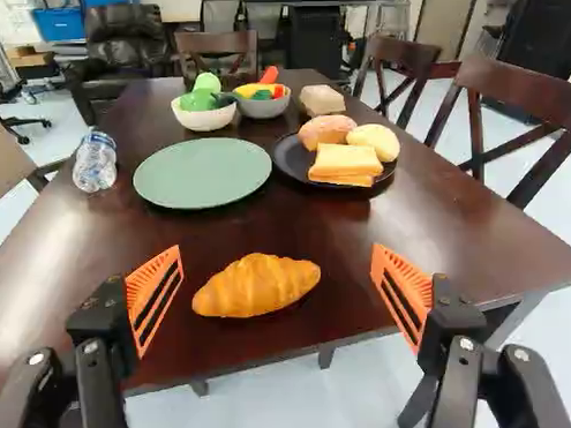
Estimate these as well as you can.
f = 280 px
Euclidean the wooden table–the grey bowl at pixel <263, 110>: 53.1 cm
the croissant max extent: 12.4 cm
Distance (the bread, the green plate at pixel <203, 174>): 26.8 cm
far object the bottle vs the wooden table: the bottle
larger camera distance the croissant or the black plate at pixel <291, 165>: the black plate
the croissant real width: 6.5 cm
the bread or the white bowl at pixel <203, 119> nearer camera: the bread
